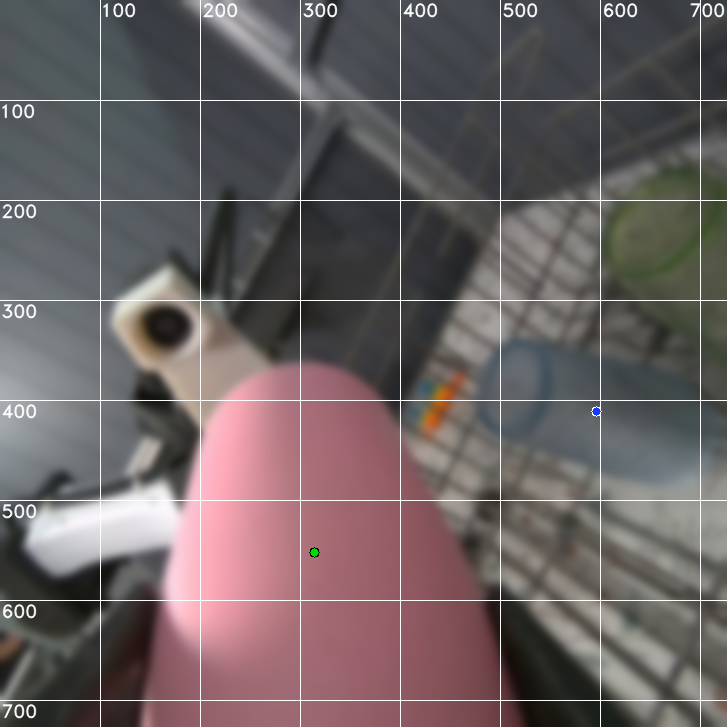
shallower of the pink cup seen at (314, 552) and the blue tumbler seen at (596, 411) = pink cup
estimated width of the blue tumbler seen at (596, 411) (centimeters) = 7.3
